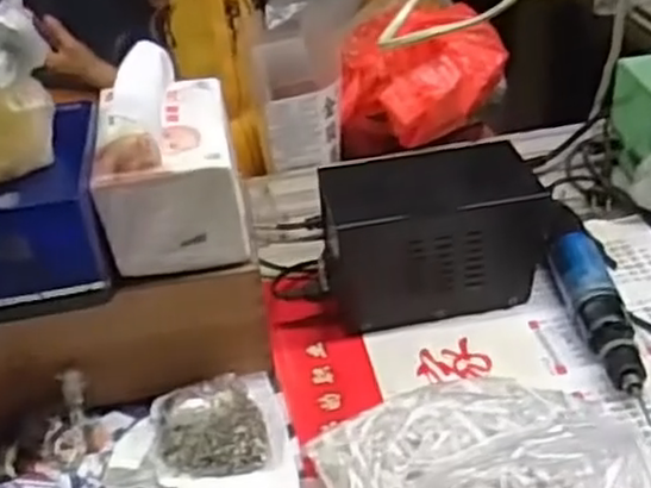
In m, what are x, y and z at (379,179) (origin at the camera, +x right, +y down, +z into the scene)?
(0.042, -0.051, 0.669)

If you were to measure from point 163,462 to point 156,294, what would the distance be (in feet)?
0.361

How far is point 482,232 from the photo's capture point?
2.149ft

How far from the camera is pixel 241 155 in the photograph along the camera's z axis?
96.6 centimetres

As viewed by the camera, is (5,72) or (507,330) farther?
(507,330)

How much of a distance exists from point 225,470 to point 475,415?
0.172m

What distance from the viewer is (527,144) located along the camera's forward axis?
0.883m

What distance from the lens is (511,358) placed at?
0.626 meters

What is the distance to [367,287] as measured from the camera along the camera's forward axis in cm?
67.1

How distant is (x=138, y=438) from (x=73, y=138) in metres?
0.201

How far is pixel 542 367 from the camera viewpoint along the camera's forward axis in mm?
615

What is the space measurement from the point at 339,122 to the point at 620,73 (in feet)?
0.974

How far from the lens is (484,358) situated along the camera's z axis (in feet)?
2.053

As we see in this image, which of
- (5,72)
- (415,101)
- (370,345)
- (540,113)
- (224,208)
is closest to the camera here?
(5,72)

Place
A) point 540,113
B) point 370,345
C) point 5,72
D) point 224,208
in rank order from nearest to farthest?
point 5,72 → point 224,208 → point 370,345 → point 540,113

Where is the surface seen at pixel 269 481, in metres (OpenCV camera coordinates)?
(-0.036, 0.151, 0.543)

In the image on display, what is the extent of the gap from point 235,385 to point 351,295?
0.135m

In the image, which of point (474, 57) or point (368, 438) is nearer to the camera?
point (368, 438)

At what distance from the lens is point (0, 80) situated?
472mm

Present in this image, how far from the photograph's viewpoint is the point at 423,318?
66.1cm

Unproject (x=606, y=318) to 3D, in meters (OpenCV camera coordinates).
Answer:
(0.202, 0.053, 0.600)

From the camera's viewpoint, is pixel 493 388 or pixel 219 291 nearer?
pixel 493 388

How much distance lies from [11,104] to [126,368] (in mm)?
208
